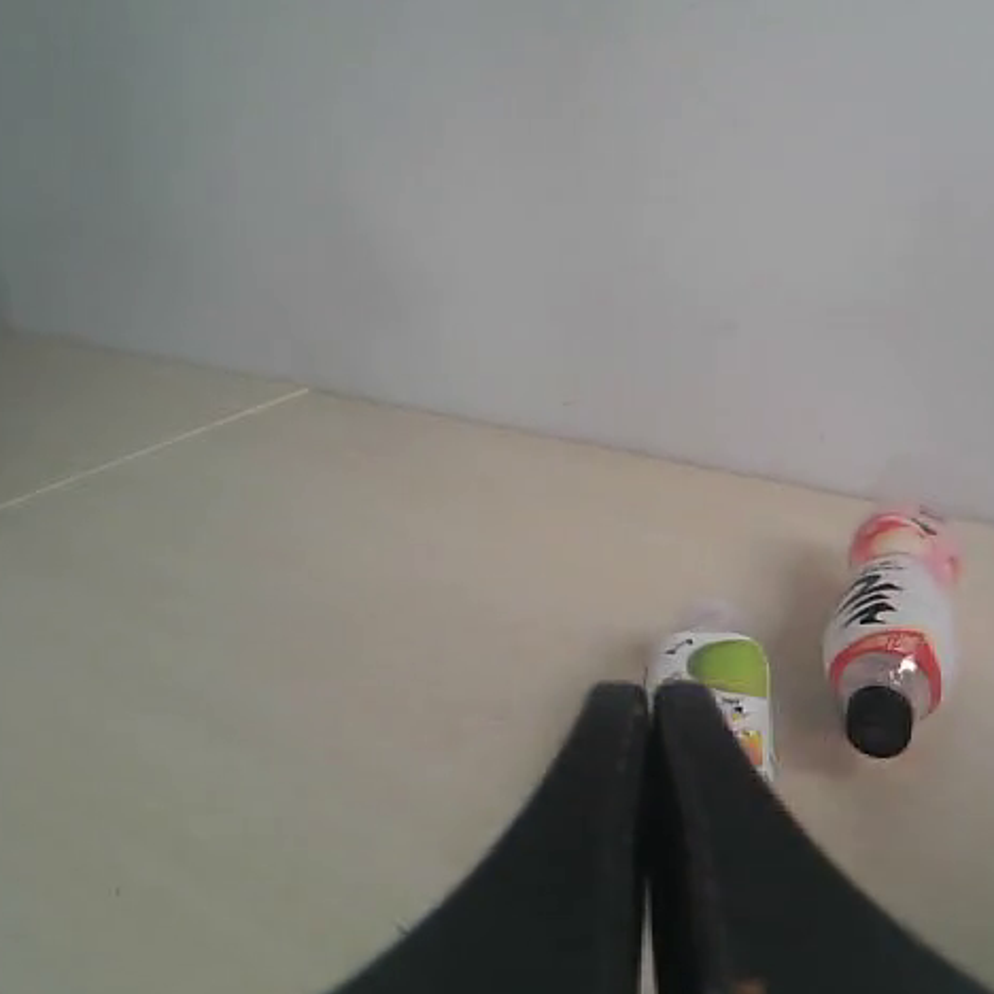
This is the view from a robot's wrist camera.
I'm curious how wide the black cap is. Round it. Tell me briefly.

About 0.03 m, judging by the image.

